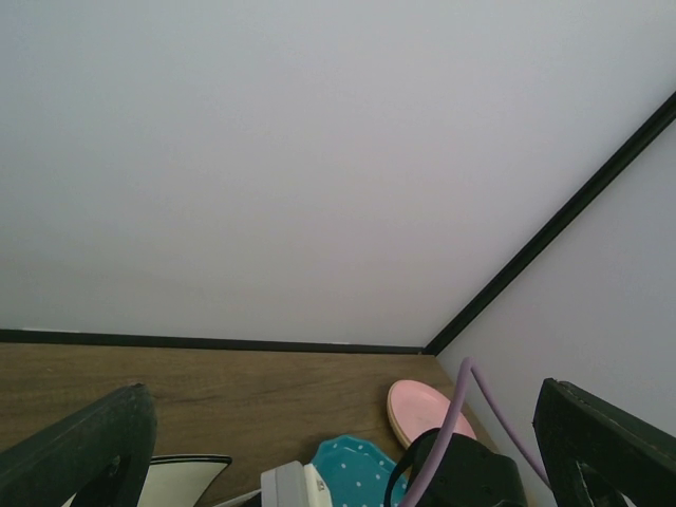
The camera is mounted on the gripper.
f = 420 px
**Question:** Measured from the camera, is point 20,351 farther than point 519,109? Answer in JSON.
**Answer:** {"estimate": false}

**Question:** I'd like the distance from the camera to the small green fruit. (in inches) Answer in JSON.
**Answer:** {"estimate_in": null}

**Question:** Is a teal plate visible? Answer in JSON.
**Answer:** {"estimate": true}

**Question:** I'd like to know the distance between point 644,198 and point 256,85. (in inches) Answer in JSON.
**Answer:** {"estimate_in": 33}

